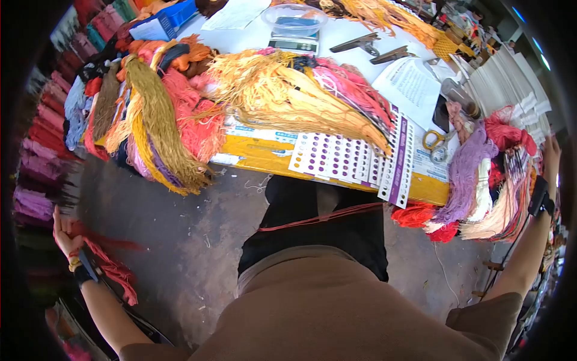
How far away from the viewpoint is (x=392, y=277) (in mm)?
1079

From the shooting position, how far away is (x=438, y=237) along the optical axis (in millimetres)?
728

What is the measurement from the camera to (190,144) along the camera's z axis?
34.3 centimetres

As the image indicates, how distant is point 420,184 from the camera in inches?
14.86

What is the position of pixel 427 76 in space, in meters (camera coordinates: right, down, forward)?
(0.535, -0.416, 0.483)

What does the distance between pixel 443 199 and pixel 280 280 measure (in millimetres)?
463

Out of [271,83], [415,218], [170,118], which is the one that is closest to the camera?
[170,118]

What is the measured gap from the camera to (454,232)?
26.31 inches

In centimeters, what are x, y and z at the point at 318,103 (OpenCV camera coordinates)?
(6.1, -17.6, 38.5)

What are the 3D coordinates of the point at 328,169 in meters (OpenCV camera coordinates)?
(0.077, -0.028, 0.377)

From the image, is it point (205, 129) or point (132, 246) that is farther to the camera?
point (132, 246)

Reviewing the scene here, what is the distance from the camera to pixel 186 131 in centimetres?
33.9

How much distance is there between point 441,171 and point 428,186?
0.093 meters

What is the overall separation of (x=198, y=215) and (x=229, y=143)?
770 millimetres

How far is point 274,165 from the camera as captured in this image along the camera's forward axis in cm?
37.6

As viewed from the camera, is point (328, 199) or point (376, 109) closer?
point (376, 109)

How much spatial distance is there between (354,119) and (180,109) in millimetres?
391

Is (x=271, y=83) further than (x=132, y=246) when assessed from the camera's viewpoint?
No

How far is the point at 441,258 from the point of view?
1202mm

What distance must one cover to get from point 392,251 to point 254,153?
116.8 cm

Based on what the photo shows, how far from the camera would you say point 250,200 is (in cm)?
100.7

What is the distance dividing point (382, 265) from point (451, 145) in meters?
0.438

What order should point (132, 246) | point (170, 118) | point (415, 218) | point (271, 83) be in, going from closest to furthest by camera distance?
point (170, 118) < point (271, 83) < point (415, 218) < point (132, 246)
